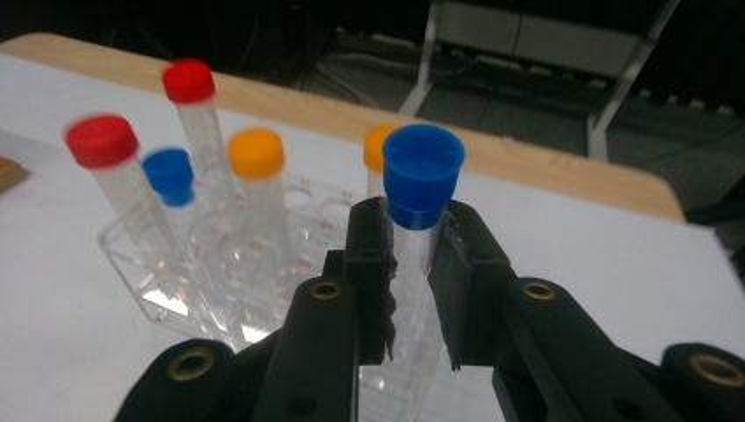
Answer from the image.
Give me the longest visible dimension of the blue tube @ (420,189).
2.0 cm

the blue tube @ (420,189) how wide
1.2 cm

